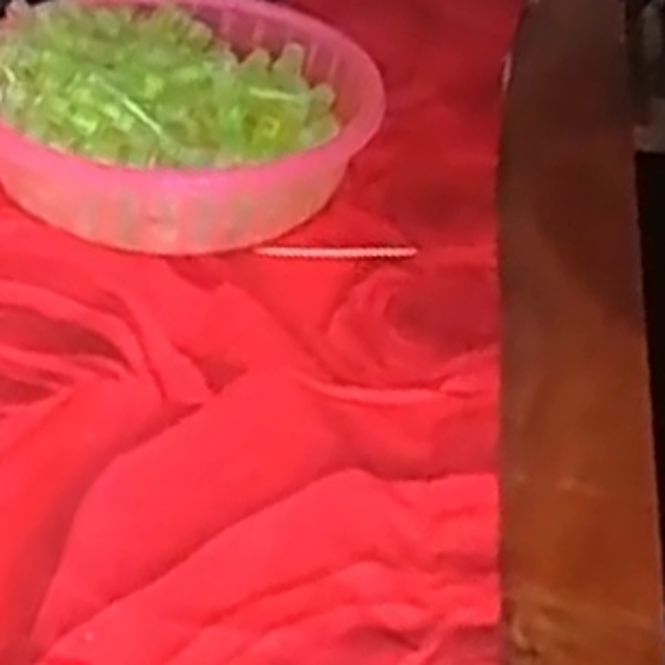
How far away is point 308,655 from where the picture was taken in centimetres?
43.4

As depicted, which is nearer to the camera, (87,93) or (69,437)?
(69,437)

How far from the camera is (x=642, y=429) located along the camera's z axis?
0.539m

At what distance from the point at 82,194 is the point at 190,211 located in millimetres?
41

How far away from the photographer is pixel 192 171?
0.552 meters

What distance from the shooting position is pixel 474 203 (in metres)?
0.639

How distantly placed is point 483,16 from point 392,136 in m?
0.117

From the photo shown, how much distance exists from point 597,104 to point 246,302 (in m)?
0.290

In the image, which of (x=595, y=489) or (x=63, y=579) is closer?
(x=63, y=579)

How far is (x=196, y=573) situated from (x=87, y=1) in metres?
0.294

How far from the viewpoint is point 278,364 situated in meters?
0.537

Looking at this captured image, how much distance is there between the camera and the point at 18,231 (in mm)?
584

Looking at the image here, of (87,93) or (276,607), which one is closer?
(276,607)

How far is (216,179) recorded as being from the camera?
556 mm

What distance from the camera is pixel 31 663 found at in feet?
1.338

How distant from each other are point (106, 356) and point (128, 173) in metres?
0.072

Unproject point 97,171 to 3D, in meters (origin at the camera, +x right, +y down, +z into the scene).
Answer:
(-0.086, -0.059, 0.555)

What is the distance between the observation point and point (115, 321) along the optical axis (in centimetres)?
54.1

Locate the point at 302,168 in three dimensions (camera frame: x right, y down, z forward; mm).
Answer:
(-11, -62, 573)

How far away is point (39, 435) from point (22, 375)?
0.036m

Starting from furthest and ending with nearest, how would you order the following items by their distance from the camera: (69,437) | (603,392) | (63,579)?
(603,392) > (69,437) > (63,579)

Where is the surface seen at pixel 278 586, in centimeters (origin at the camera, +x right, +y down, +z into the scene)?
(-1.6, 7.5, 45.4)

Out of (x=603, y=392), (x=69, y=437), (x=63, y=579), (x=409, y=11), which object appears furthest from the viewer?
(x=409, y=11)
